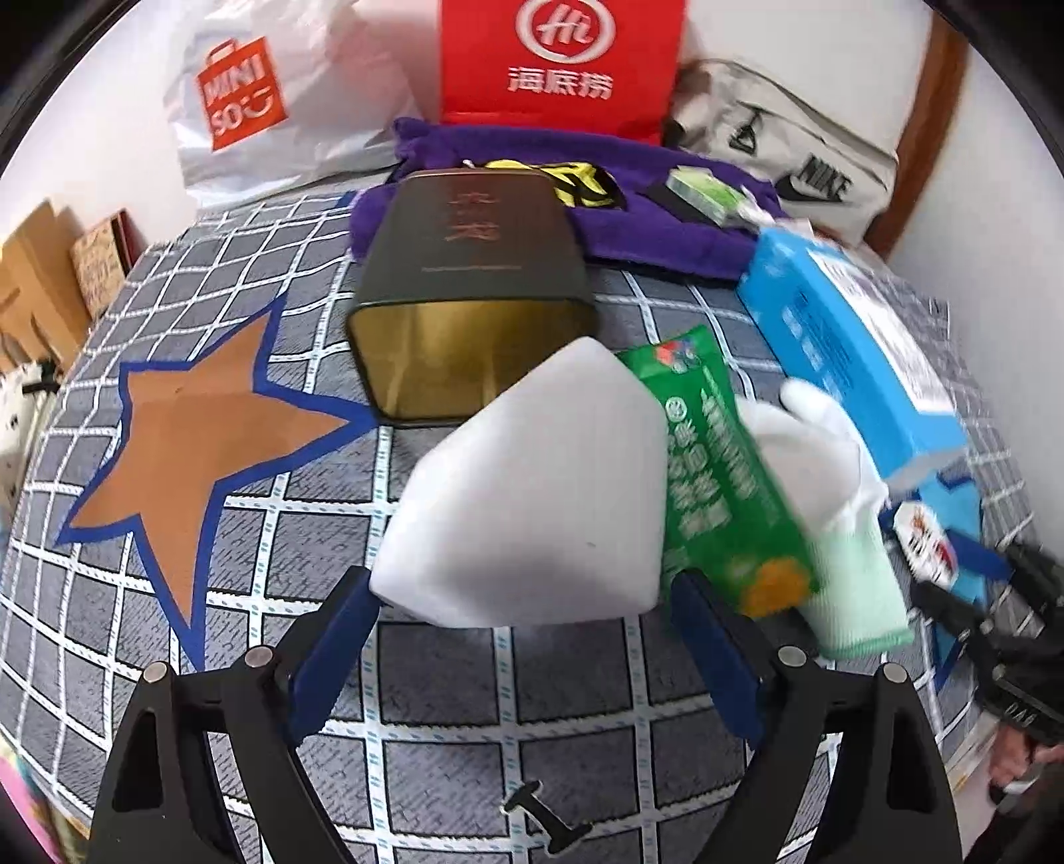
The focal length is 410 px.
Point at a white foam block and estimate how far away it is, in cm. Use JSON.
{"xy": [525, 492], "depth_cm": 8.3}
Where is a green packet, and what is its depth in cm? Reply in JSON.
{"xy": [724, 479], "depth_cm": 12.1}
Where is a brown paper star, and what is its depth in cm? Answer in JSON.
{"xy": [193, 452], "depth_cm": 14.0}
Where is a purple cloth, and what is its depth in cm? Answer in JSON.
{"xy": [665, 225], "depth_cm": 19.7}
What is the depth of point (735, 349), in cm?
19.9
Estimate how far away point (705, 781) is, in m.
0.10
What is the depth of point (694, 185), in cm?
27.5
